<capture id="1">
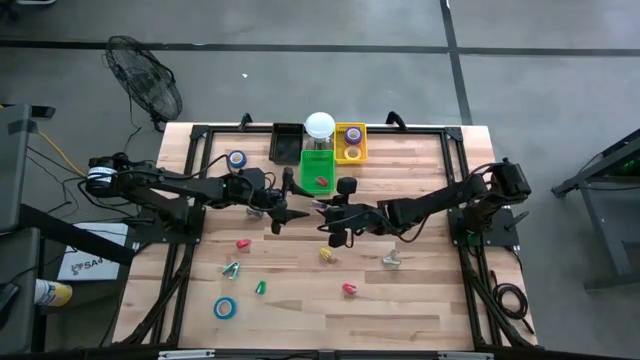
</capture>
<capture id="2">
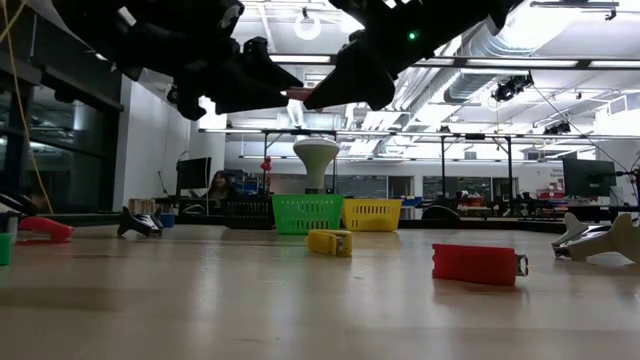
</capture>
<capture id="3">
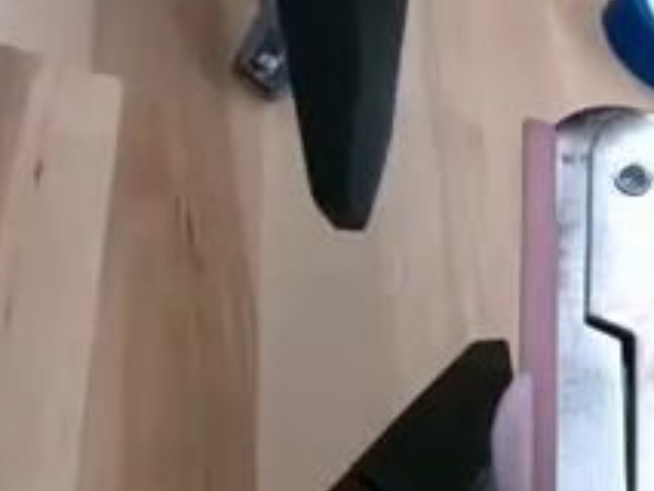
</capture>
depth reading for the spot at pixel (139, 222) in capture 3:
29.4 cm.
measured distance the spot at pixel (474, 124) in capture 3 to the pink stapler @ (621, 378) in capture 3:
30.4 cm.
